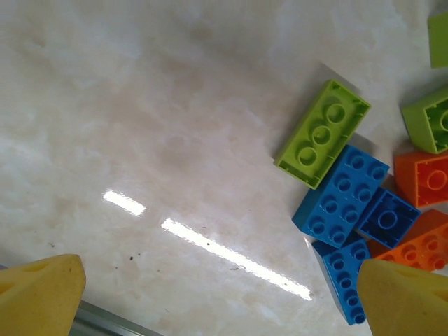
In an unaltered print of this photo, which half, right or left, should you tell a friend to check for the lime green lego seen at column 435, row 24?
Answer:
right
Which of the gripper's sides, right or left, faces away from the lime green lego seen at column 435, row 24 from the wrist camera's view?
Answer:
left
If this photo were mirrored by mistake, on which side of the lime green plastic brick seen at column 316, row 143 would the small orange studded plastic brick seen at column 422, row 250 appear, right or left?
Answer:
left
If you scatter-plot the objects' pixel coordinates on matplotlib's default y-up axes without inverting them, which of the lime green plastic brick seen at column 316, row 143 or the small orange studded plastic brick seen at column 422, row 250 is plotted lower?
Answer:
the lime green plastic brick
If a perception system reported the lime green plastic brick seen at column 316, row 143's side relative to the gripper in the camera view without error, which side would it report, left or right?
Answer:
right
Seen from the camera, is the motion left or right when the hand shifts sideways from where the small orange studded plastic brick seen at column 422, row 250 is to where the blue brick seen at column 329, row 213 is?
Answer:
left
